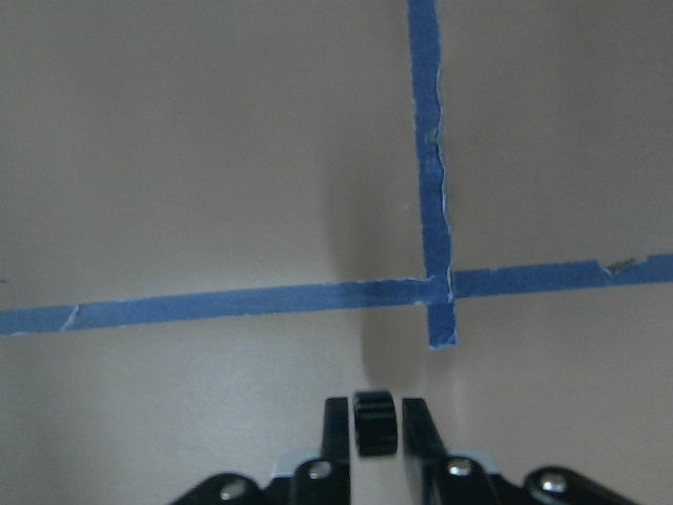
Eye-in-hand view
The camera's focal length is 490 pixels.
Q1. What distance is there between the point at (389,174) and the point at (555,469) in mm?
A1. The distance is about 102mm.

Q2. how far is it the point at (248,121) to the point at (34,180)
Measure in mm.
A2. That's roughly 84mm.

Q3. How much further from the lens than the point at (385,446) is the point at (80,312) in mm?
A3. Roughly 43mm farther from the camera.

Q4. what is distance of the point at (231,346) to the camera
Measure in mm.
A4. It's about 185mm away.

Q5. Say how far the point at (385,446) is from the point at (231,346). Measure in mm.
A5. It comes to 71mm.

